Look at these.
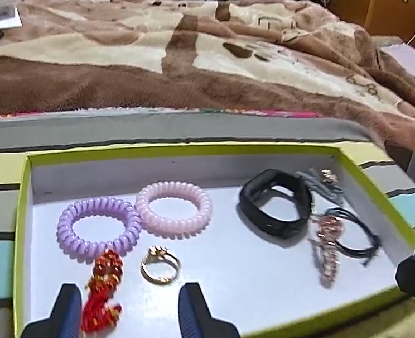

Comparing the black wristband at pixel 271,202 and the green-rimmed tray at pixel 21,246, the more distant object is the black wristband.
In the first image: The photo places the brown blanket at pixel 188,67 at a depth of 699 millimetres.
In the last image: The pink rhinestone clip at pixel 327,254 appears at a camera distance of 238 millimetres.
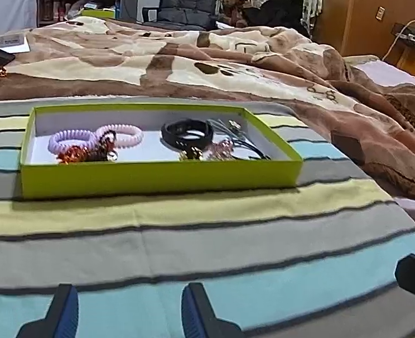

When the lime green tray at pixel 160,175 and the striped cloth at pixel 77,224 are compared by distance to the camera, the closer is the striped cloth.
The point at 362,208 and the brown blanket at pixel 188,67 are 765 millimetres apart.
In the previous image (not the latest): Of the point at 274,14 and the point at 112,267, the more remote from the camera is the point at 274,14.
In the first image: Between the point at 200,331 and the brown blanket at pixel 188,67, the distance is 663 millimetres.
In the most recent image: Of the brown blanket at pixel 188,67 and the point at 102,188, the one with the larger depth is the brown blanket at pixel 188,67.
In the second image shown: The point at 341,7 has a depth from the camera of 1975 millimetres.
